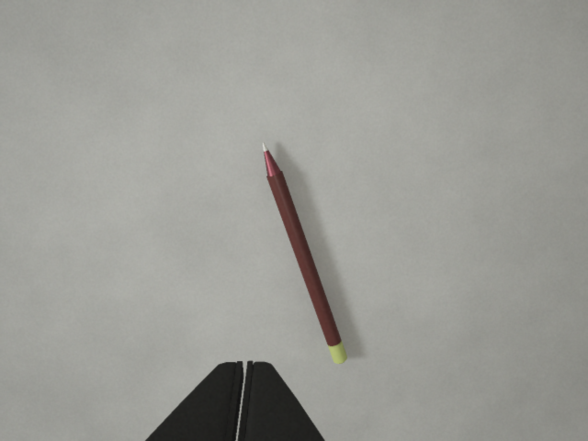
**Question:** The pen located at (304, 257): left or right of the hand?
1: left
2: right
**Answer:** 2: right

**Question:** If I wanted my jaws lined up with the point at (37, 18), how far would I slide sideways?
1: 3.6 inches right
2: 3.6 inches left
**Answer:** 2: 3.6 inches left

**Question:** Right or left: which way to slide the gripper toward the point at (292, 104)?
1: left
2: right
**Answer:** 2: right

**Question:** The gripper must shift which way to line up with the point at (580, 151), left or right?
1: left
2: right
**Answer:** 2: right

